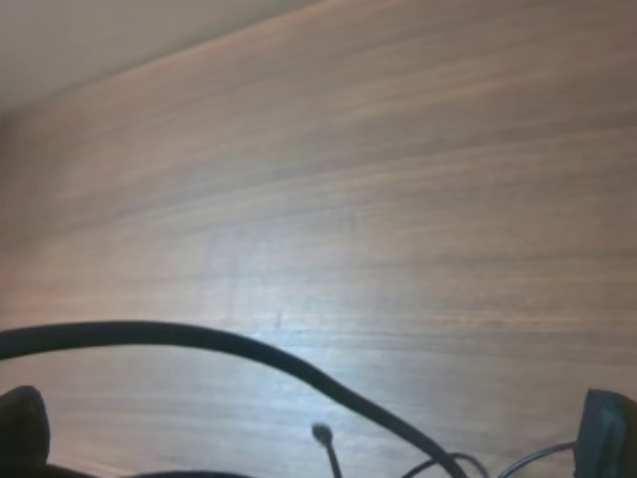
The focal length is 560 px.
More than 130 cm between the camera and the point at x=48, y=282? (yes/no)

No.

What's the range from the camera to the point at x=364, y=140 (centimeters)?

51.5 cm.

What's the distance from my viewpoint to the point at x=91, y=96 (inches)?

32.5 in.

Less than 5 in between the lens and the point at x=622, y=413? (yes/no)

Yes.

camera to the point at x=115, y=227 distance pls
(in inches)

26.4 in.

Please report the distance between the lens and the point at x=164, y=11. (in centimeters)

68.3 cm.

